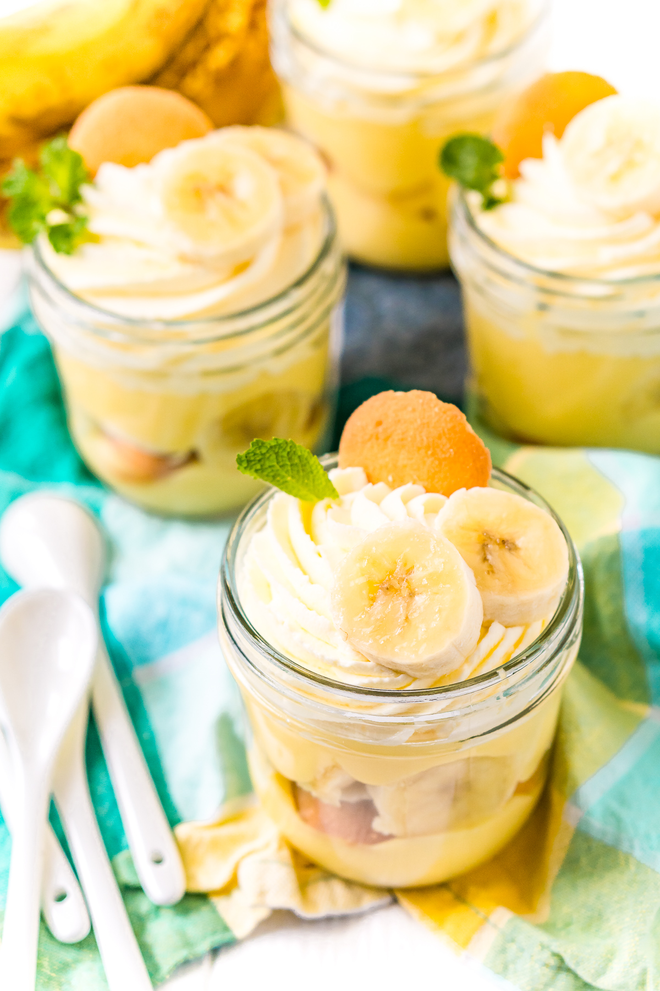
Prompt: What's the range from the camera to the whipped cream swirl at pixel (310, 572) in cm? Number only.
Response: 40

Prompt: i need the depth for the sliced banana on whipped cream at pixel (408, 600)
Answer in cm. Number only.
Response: 37

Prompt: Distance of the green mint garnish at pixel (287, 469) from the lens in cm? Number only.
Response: 40

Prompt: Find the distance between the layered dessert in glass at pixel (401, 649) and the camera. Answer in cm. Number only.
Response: 37

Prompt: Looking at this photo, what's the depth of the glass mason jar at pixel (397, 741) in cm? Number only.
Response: 38

